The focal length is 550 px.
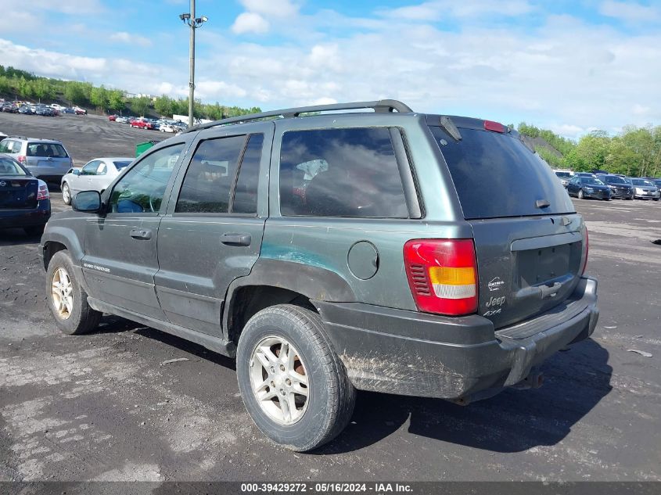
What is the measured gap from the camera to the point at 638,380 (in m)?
4.54

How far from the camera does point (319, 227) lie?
10.3 feet

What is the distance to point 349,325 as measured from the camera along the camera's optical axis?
2.93m

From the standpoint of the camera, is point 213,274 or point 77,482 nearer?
point 77,482

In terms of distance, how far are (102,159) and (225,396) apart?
42.2 ft

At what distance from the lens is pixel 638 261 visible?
10.7m

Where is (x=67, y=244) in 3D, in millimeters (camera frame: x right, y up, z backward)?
(-2444, 29, -5117)

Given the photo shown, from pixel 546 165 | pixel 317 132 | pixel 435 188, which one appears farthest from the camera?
pixel 546 165

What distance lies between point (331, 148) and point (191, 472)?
2003mm

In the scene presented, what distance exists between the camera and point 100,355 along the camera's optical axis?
4738 millimetres

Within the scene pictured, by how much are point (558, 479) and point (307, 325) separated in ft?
5.31

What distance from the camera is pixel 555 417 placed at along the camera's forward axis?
3797 millimetres

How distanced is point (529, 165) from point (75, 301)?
4092mm

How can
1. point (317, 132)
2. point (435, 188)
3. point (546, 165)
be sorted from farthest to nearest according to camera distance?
point (546, 165) → point (317, 132) → point (435, 188)

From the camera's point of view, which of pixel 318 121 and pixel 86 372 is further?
pixel 86 372

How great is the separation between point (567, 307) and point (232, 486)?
7.67 ft

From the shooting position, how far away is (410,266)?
277 centimetres

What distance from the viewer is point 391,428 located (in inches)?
141

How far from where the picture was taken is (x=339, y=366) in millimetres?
3037

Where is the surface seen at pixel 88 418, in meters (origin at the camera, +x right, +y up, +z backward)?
(-1.58, -1.12, -3.59)

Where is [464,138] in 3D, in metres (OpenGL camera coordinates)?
(0.79, 0.64, -3.23)

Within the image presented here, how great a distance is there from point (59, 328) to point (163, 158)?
2237 millimetres
